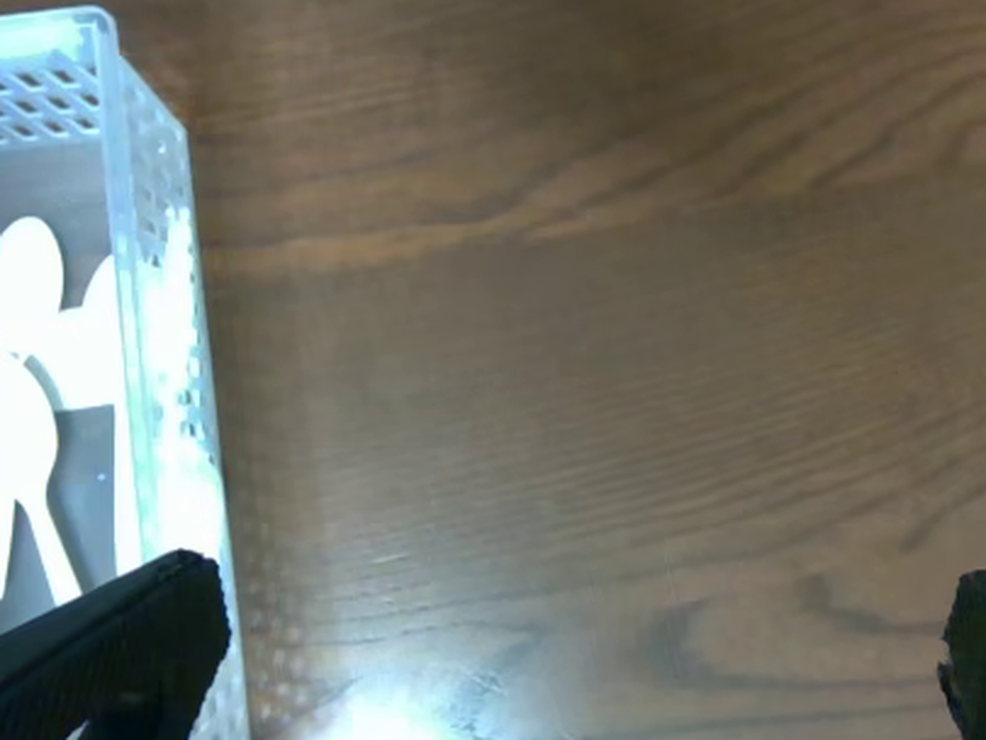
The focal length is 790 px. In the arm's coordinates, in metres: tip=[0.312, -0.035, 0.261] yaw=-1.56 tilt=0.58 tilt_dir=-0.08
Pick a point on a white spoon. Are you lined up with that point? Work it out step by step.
White spoon: at (10, 424)
Where the gripper would land: (545, 499)
Gap right in the image ≈ -0.236 m
Gap up in the image ≈ 0.031 m
Image right, in the arm's axes = (cos(yaw), sin(yaw)) = (cos(-1.56), sin(-1.56)) = (0.011, -1.000)
Image up, in the arm's axes = (-sin(yaw), cos(yaw)) = (1.000, 0.011)
Move = gap right * image right + gap up * image up = -0.236 * (0.011, -1.000) + 0.031 * (1.000, 0.011) = (0.028, 0.236) m
Target = tip + move = (0.312, -0.035) + (0.028, 0.236) = (0.340, 0.201) m
Distance to move = sqrt(0.028^2 + 0.236^2) = 0.238 m
Lined up (within 0.02 m)? 0.238 >= 0.02, so no
